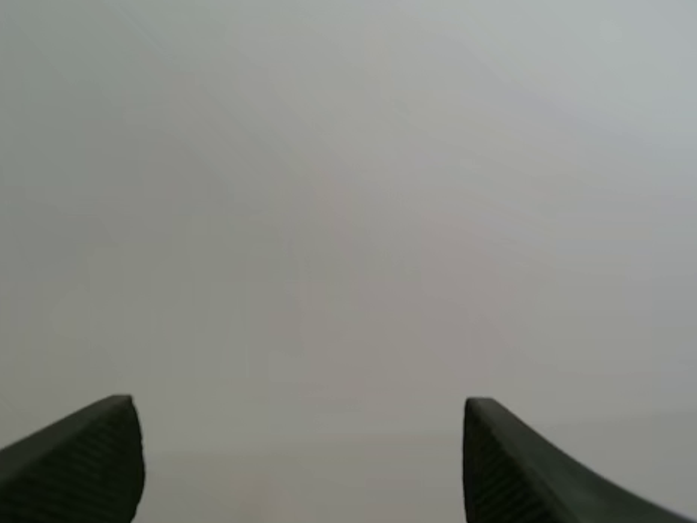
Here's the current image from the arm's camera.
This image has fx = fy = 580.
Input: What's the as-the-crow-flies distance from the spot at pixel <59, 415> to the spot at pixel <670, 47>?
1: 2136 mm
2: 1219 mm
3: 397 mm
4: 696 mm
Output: 3: 397 mm
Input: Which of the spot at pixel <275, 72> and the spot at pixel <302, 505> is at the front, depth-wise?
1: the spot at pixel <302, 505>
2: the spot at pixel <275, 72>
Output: 2: the spot at pixel <275, 72>
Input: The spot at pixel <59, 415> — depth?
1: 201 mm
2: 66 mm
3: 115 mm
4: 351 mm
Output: 4: 351 mm
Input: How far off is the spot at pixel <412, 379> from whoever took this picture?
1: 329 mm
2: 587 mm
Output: 1: 329 mm
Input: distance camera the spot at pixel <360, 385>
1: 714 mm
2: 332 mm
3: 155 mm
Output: 2: 332 mm
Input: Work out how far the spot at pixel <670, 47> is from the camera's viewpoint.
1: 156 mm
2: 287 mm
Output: 2: 287 mm
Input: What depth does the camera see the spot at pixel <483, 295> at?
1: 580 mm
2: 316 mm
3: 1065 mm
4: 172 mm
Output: 2: 316 mm
